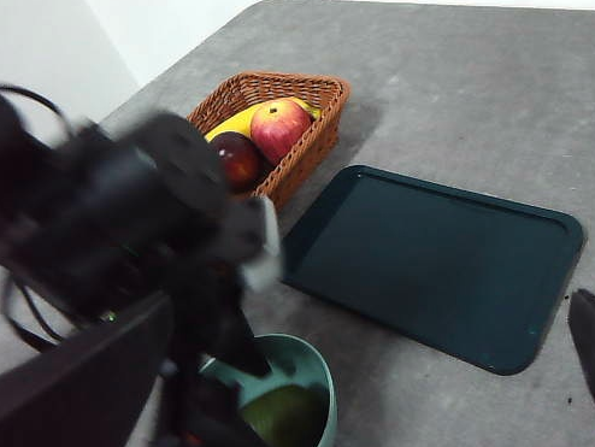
Looking at the image, is the tray seen at (439, 265) situated on the gripper's left or right? Tell me briefly. Going by the photo, right.
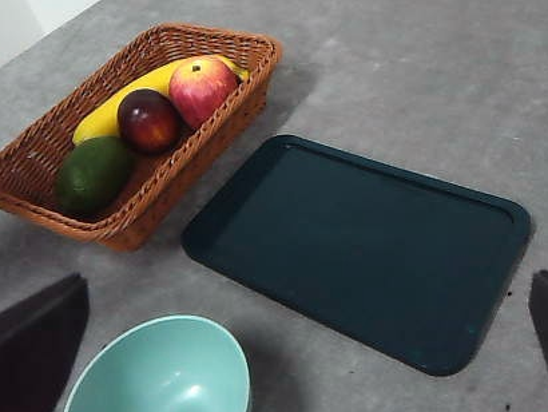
Looking at the image, is the teal bowl seen at (154, 396) situated on the gripper's left or right? Tell me briefly. Going by the photo, left.
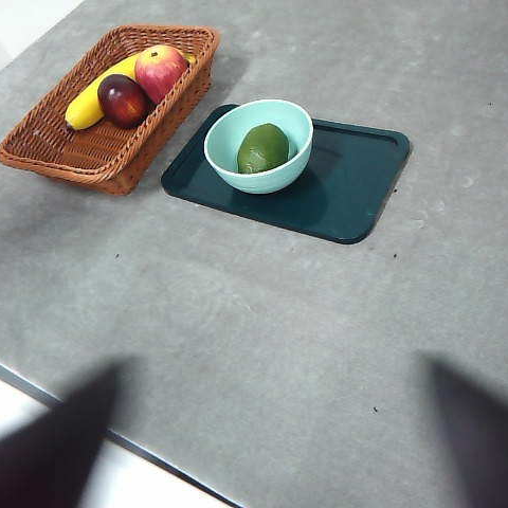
Looking at the image, is the tray seen at (351, 180) situated on the gripper's left or right? Tell me briefly. Going by the photo, right.
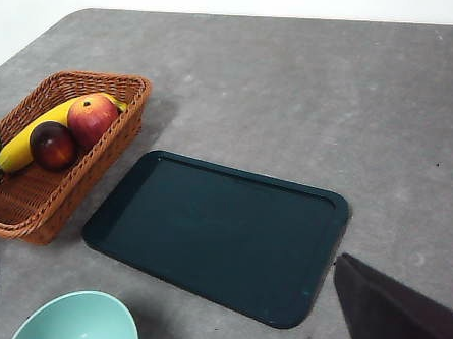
Looking at the image, is the flat dark-green rectangular tray seen at (224, 233) situated on the gripper's left or right? Tell me briefly. Going by the photo, right.
